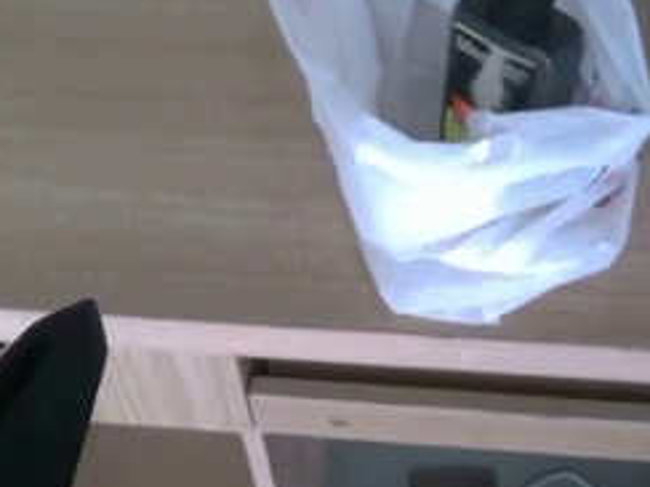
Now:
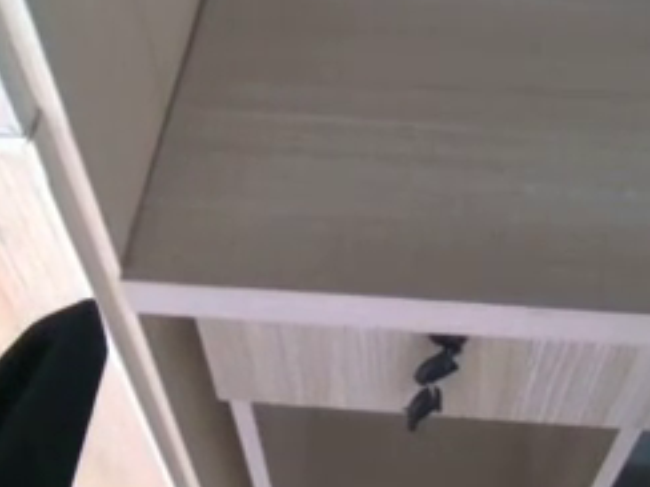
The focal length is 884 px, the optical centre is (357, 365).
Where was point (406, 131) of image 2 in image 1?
out of view
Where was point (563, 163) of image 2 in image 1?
[102, 167]
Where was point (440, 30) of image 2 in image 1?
[35, 37]
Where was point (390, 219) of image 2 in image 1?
out of view
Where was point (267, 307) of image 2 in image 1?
out of view
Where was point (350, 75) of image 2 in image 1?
out of view
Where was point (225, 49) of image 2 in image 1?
out of view
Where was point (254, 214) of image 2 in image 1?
out of view
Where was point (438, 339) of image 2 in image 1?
out of view
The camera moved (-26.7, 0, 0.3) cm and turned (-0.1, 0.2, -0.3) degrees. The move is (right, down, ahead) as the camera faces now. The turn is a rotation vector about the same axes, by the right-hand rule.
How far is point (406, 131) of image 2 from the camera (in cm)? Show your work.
In image 1: out of view, so can't triangulate
Estimated depth ≈ 52.0 cm
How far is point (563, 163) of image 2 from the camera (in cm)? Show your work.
In image 1: (102, 167)
Lens distortion: small
With the camera's turn undone = (102, 167) rotated by (0.1, -0.2, 0.3) degrees = (100, 164)
Parallax in x = 100 − 563 = -463 px
Pixels from centre = 100 − 357 = -257 px
Depth = (focal length × move right − pixels from centre × move ahead) / parallax = (884 × (-26.7) − (-257) × 0.3) / (-463) = (-23602.8 − (-77.1)) / (-463) = -23525.7 / (-463) = 50.8 cm
